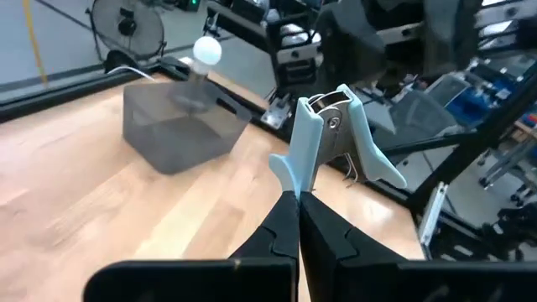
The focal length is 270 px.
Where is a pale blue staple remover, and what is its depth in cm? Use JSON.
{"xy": [331, 130], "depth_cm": 11.5}
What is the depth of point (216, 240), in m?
0.367
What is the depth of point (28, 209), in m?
0.292
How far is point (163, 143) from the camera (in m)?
0.384
